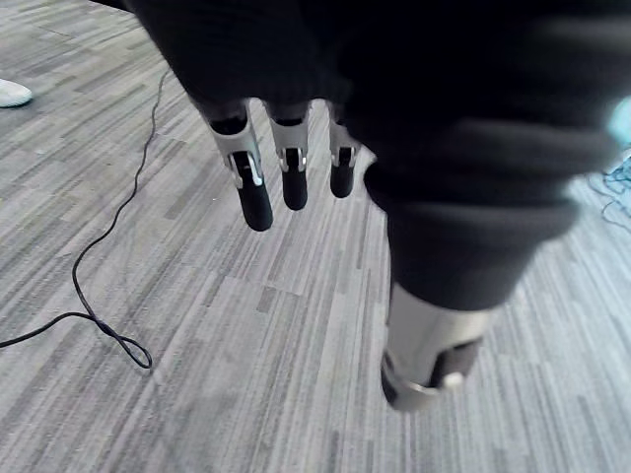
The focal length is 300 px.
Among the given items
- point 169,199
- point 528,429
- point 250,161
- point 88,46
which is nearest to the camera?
point 250,161

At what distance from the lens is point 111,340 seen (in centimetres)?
57.2

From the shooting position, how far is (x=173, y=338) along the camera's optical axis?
0.605m

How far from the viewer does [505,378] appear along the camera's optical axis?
0.711 metres

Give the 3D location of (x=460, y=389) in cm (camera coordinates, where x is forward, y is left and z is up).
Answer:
(66.6, -30.4, -32.1)

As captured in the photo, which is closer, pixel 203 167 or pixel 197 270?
pixel 197 270

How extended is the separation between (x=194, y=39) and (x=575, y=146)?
80 millimetres

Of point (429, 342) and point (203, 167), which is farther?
point (203, 167)

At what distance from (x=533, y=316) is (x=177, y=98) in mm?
1426

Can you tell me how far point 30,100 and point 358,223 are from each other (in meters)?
1.088

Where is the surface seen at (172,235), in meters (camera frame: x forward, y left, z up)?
(0.763, 0.393, 0.028)

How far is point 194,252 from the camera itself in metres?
0.747

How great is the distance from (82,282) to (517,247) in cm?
79.5

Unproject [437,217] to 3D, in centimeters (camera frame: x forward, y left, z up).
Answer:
(6.1, -2.3, 0.6)

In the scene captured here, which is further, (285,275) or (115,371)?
(285,275)

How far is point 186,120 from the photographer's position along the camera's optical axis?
1071 mm

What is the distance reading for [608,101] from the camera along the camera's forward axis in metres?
0.045

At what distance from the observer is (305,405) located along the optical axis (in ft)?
1.874

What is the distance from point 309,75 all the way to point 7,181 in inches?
40.04

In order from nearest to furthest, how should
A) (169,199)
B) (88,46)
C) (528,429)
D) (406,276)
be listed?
1. (406,276)
2. (528,429)
3. (169,199)
4. (88,46)

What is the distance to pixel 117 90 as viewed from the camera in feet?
3.479

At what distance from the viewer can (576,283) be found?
3.252 ft

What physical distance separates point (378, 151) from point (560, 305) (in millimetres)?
1122
